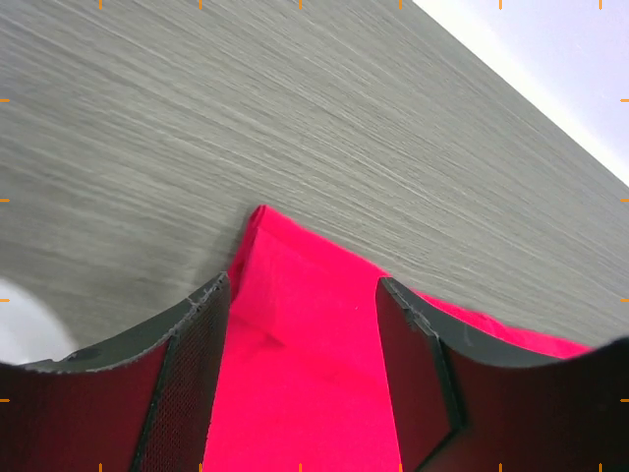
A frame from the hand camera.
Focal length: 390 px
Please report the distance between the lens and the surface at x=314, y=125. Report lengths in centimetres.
roughly 28.9 cm
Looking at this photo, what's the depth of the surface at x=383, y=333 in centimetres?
roughly 13.6 cm
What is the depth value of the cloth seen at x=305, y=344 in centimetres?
roughly 24.3 cm
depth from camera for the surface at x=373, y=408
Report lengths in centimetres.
roughly 26.1 cm
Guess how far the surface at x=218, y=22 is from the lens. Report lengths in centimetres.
roughly 26.4 cm
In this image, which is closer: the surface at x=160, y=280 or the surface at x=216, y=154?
the surface at x=160, y=280
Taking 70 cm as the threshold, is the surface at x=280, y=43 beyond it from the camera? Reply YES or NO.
NO
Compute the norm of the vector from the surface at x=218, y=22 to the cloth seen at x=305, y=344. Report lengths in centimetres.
roughly 22.5 cm
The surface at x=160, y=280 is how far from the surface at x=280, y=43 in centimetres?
roughly 19.7 cm
